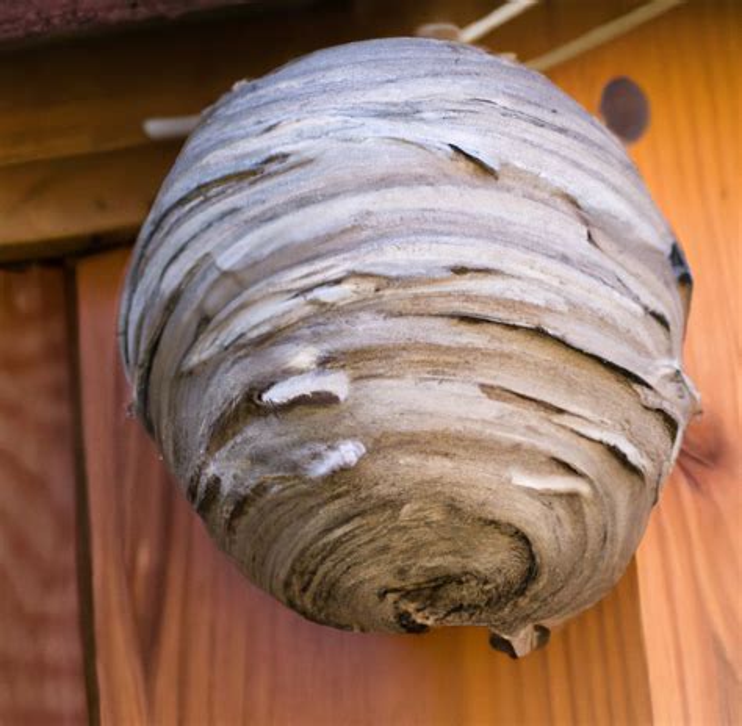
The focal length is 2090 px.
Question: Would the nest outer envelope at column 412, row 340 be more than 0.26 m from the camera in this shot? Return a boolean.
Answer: true

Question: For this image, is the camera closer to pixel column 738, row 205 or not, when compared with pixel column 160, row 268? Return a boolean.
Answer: false

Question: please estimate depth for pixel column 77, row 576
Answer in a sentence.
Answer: From where the picture was taken, pixel column 77, row 576 is about 0.811 m away.

